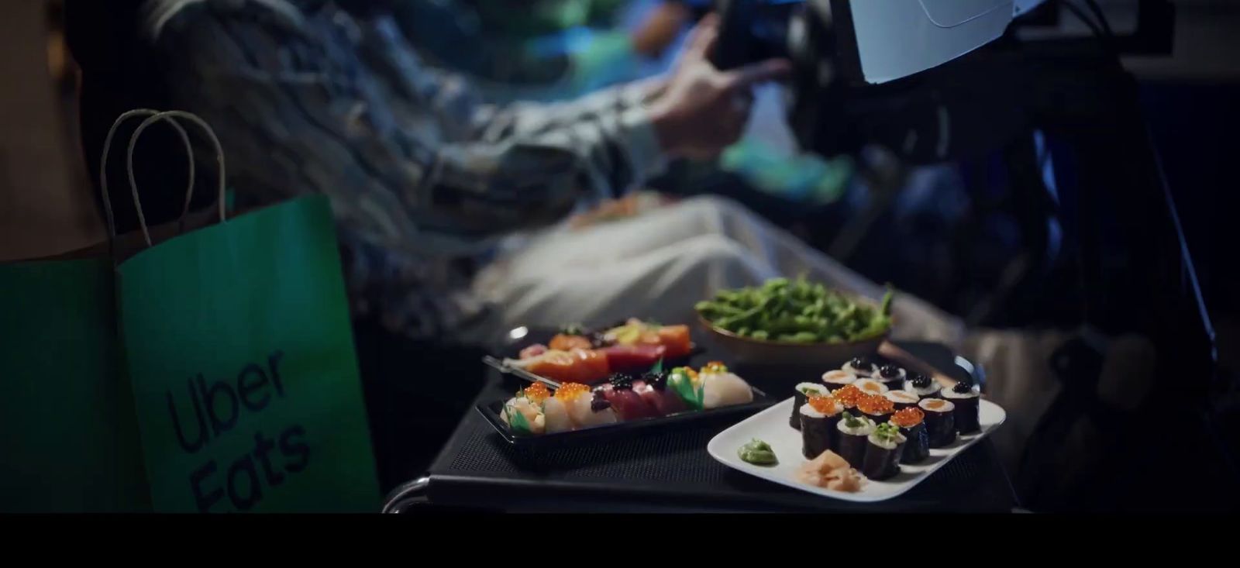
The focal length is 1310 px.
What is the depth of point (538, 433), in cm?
115.2
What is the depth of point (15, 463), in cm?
111.1
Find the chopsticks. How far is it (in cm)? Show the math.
Pixel: (518, 372)
Opposite edges: (483, 359), (558, 387)
Apparent size = sqrt((558 - 483)^2 + (387 - 359)^2) = 80 px
Real size: about 8.2 cm
Depth = focal length * real size / apparent size = 1310 * 8.2 / 80 = 134.3 cm
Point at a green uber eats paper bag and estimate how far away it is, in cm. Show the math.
Pixel: (246, 363)
Opposite edges: (186, 113), (279, 511)
Apparent size = sqrt((279 - 186)^2 + (511 - 113)^2) = 409 px
Real size: about 37.6 cm
Depth = focal length * real size / apparent size = 1310 * 37.6 / 409 = 120.4 cm
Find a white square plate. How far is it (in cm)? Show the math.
Pixel: (793, 458)
Opposite edges: (707, 450), (1002, 423)
Apparent size = sqrt((1002 - 707)^2 + (450 - 423)^2) = 296 px
Real size: about 25.6 cm
Depth = focal length * real size / apparent size = 1310 * 25.6 / 296 = 113.3 cm
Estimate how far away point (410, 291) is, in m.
1.813
